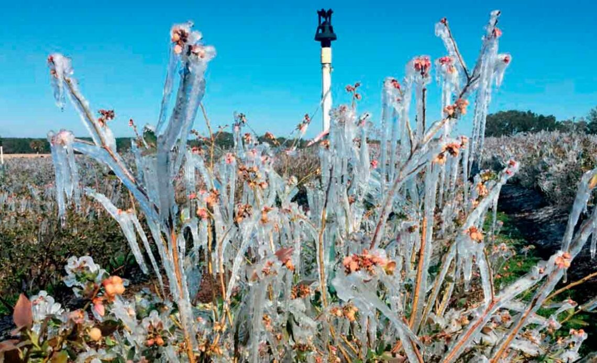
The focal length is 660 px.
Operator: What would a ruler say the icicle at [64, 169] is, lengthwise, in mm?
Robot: Roughly 125 mm
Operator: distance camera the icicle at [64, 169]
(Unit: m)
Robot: Roughly 0.910 m
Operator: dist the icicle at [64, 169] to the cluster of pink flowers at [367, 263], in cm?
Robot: Roughly 43.5 cm
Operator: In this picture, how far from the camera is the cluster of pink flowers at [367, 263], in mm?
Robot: Roughly 904 mm
